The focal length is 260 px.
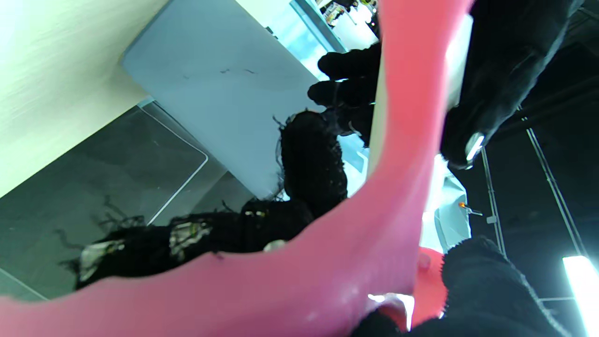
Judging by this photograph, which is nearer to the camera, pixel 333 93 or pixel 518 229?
pixel 333 93

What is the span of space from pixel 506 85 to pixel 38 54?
317 millimetres

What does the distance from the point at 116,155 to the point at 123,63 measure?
217mm

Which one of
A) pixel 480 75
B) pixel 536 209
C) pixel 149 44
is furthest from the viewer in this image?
pixel 536 209

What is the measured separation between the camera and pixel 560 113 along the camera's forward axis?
2578 millimetres

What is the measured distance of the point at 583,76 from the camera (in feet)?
8.569

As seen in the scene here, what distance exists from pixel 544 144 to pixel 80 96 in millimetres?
3550

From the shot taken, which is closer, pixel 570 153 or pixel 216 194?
pixel 216 194

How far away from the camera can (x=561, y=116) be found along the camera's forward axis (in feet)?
8.365

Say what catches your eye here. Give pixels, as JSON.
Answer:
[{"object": "handle", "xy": [383, 224]}]

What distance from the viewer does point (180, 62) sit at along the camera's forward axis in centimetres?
29.5

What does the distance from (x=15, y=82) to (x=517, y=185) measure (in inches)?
130.52

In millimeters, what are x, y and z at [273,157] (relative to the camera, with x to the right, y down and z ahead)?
(-24, -19, 327)

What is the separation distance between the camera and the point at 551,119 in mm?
2603

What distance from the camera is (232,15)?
0.293 meters

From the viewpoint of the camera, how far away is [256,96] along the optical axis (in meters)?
0.312

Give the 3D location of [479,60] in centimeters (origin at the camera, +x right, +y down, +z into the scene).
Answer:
(10.6, -6.3, 14.3)

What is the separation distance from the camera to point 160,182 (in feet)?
1.546
